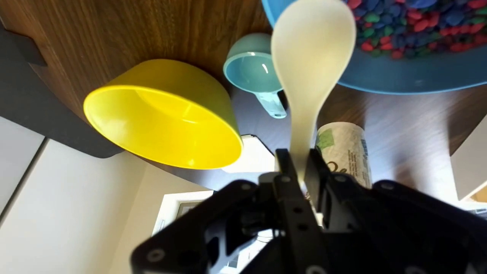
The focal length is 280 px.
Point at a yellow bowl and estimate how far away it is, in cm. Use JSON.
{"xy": [163, 127], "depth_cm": 39.1}
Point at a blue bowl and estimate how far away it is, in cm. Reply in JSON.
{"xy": [411, 78], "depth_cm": 18.9}
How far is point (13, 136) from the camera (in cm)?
145.2
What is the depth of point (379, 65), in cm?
19.4
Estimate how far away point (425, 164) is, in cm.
40.8
